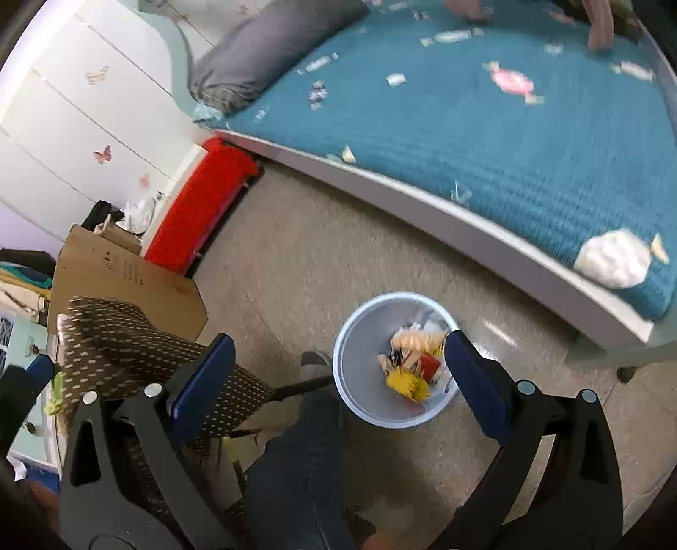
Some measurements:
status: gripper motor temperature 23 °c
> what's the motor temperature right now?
the gripper motor is at 23 °c.
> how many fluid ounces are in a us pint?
there are 16 us fluid ounces in a us pint.
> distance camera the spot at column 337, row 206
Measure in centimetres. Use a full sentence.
The spot at column 337, row 206 appears at a camera distance of 102.4 cm.
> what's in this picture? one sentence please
a gripper is held over a bedroom floor with a round bucket of trash on it, next to a bed with a blue cover that has wrappers and crumpled bits scattered on it.
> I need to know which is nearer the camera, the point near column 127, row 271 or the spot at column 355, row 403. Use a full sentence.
Checking the point near column 127, row 271 against the spot at column 355, row 403, the one with less depth is the spot at column 355, row 403.
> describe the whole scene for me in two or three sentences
it's a bedroom seen from above, with a bed that has a blue cover, a grey pillow and lots of scattered litter on it. a pale round bucket with some trash inside sits on the floor between the gripper's fingers. on the left there's a cardboard box, something red and fuzzy, and a brown dotted cloth, near a white wall with butterfly decorations.
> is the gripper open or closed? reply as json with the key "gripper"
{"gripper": "open"}
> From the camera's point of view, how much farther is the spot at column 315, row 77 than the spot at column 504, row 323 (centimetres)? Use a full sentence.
From the camera, the spot at column 315, row 77 is more distant than the spot at column 504, row 323 by 12.5 cm.
